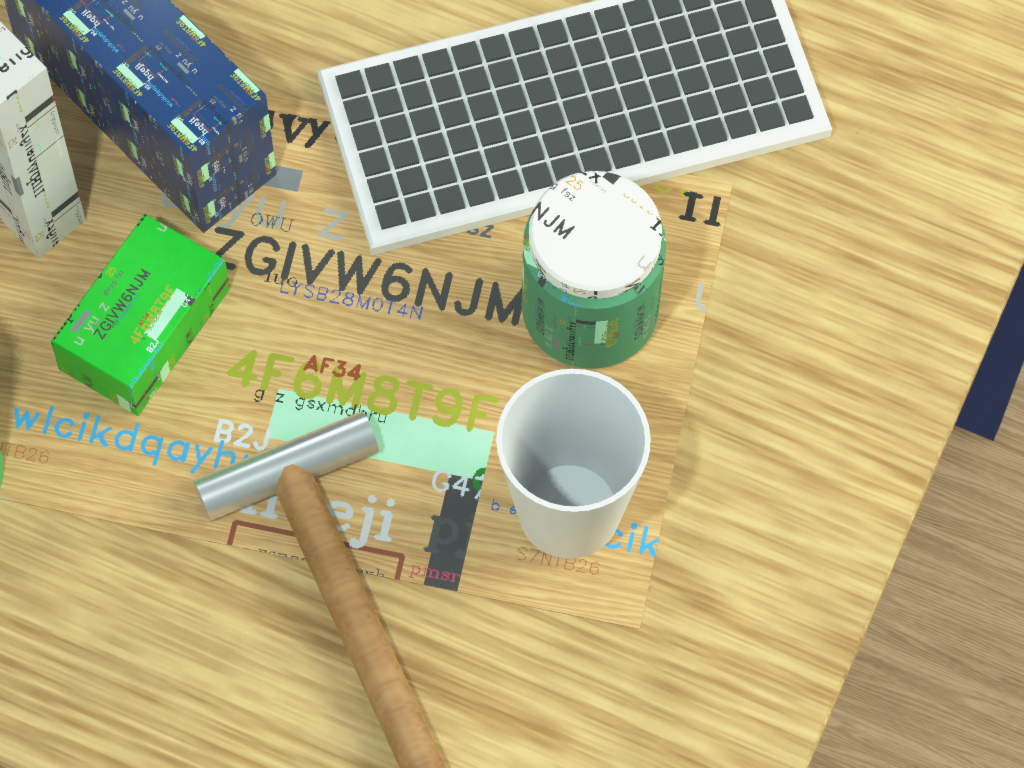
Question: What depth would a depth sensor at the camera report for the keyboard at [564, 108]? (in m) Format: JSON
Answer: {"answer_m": 2.10}

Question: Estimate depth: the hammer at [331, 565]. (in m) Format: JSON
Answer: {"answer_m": 1.97}

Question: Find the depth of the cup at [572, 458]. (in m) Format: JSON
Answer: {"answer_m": 2.01}

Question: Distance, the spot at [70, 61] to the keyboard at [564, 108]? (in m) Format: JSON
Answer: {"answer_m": 0.31}

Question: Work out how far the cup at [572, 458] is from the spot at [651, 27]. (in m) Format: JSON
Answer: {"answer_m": 0.30}

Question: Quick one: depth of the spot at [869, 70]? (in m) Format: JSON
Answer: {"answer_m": 2.13}

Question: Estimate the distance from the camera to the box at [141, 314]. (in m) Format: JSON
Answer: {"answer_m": 2.01}

